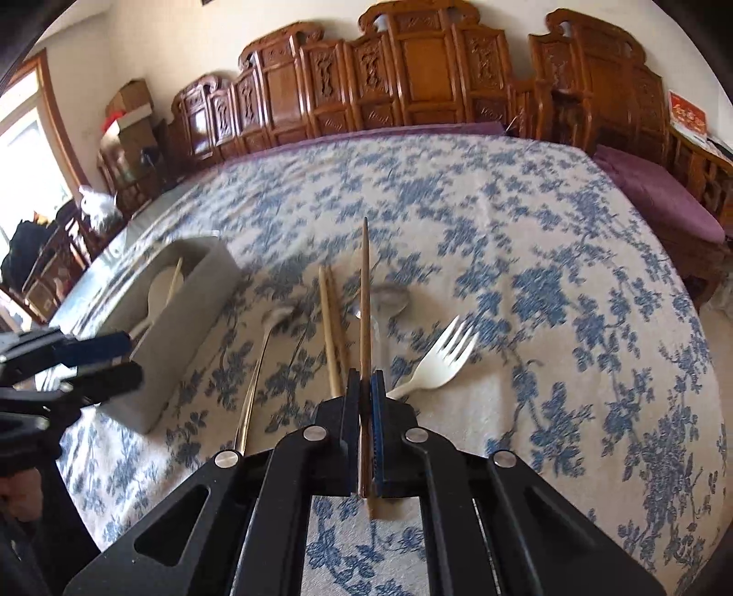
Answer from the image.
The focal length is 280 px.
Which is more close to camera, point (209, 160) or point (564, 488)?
Point (564, 488)
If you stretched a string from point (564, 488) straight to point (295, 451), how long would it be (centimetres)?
14.4cm
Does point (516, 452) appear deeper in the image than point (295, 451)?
Yes
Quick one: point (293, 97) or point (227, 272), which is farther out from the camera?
Point (293, 97)
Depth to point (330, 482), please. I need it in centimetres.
6.6cm
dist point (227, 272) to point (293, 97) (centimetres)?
131.0cm
